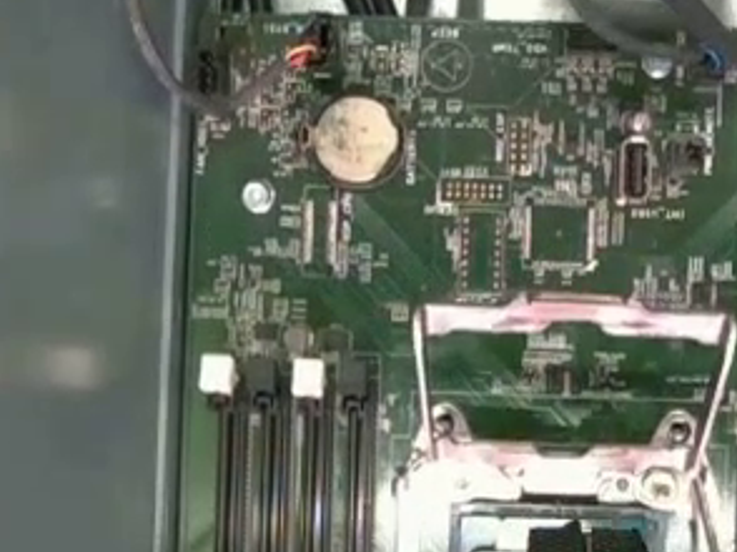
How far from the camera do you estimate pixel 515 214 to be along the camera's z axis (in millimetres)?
236

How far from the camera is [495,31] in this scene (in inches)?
9.23

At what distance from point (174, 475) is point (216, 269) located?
5.0 cm

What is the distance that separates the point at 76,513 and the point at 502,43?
13.6 centimetres

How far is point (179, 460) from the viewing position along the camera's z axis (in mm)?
250

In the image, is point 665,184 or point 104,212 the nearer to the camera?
point 104,212

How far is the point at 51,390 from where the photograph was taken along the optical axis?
19.1cm

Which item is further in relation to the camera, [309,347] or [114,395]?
[309,347]

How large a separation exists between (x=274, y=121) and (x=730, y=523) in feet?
0.478

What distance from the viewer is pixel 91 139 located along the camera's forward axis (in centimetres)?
19.8

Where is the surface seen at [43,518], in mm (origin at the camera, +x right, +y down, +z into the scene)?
(-57, 43, 192)

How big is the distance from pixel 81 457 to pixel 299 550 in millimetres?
65

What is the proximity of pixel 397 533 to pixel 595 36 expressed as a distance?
0.419 ft

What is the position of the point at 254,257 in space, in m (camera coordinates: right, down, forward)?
(-0.027, -0.005, 0.247)

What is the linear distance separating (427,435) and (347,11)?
108mm

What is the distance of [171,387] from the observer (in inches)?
9.71

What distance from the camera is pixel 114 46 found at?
0.205 meters

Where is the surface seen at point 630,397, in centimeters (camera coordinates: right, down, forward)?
(6.3, 2.9, 23.4)

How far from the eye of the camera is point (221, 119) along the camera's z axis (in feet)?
0.806

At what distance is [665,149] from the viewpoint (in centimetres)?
22.7

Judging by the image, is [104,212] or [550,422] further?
[550,422]
